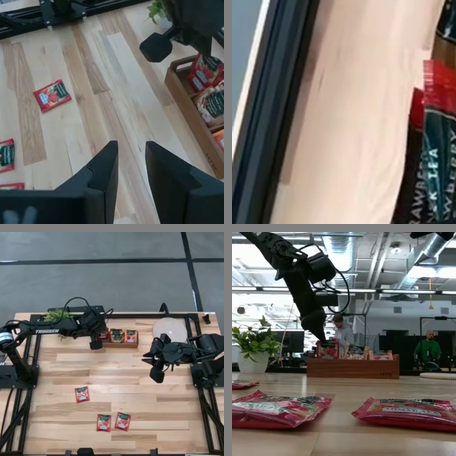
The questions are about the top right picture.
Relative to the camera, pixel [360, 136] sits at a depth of 23.8 centimetres.
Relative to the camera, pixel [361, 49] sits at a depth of 25.1 centimetres.
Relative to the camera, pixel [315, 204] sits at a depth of 24.4 centimetres.
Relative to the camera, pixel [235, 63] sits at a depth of 159.7 centimetres.
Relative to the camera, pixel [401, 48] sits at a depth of 23.8 centimetres.
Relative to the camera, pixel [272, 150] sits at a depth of 26.0 centimetres.
